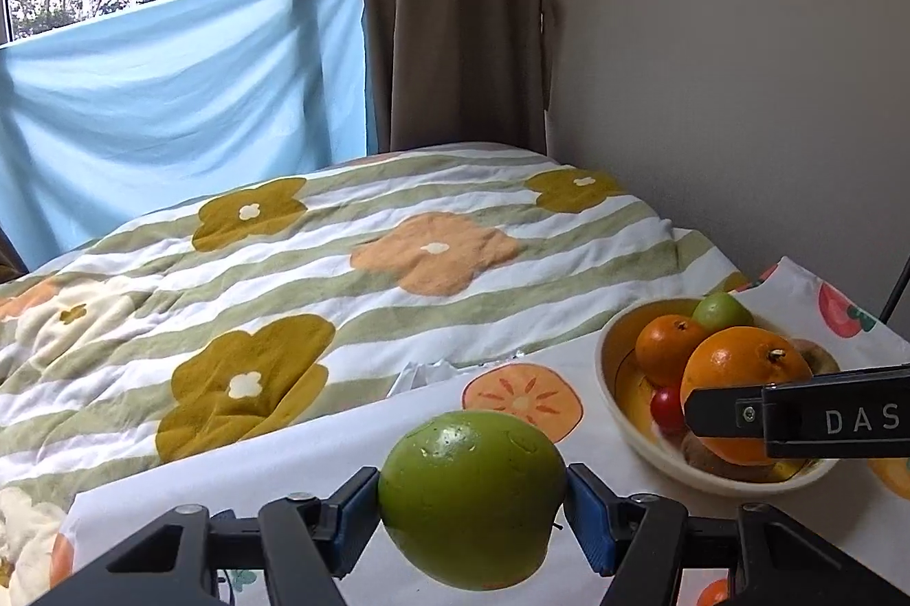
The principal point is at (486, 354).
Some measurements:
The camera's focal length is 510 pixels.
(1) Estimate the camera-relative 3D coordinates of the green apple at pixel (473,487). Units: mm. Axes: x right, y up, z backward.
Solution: (0, -30, -122)
